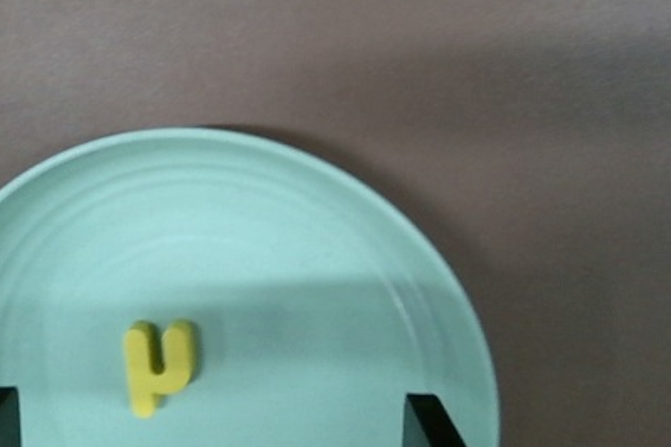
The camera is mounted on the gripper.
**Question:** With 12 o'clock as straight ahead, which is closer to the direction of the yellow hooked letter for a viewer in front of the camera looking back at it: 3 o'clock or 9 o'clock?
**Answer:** 3 o'clock

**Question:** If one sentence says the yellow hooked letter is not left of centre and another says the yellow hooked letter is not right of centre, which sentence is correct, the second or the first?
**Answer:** The second

